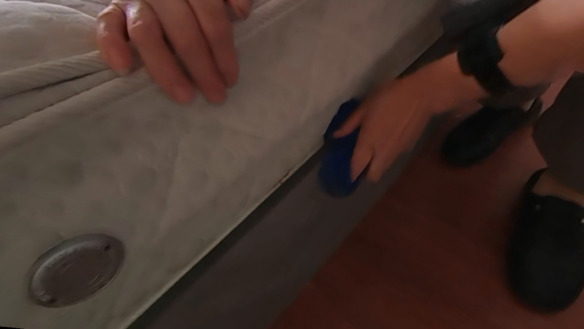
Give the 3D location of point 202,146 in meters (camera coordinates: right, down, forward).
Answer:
(-0.068, -0.014, 0.234)

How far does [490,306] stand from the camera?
1.505 ft

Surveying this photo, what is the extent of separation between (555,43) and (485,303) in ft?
1.272

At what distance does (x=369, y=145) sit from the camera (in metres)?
0.360

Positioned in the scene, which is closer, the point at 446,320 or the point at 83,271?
the point at 83,271

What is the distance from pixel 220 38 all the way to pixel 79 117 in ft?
0.317

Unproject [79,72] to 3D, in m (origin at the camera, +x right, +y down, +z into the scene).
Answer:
(-0.122, -0.053, 0.176)

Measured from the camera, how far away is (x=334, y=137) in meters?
0.383

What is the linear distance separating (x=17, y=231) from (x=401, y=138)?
0.346 meters

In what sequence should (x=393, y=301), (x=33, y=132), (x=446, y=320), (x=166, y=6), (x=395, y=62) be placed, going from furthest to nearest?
(x=393, y=301), (x=446, y=320), (x=395, y=62), (x=166, y=6), (x=33, y=132)

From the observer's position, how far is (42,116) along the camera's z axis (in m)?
0.164

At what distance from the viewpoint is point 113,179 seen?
197mm

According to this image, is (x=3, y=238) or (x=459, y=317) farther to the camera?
(x=459, y=317)

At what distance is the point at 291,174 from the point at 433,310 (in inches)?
13.59

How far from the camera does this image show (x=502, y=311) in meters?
0.448

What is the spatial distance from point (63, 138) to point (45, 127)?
0.033 feet

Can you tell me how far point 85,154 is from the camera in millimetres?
184

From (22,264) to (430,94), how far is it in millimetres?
367

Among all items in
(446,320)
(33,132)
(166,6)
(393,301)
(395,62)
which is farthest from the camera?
(393,301)

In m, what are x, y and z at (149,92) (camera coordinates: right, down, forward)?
(-0.094, -0.047, 0.201)

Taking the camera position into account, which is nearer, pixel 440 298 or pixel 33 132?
pixel 33 132

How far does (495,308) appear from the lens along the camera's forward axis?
1.493ft

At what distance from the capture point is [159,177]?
8.51 inches
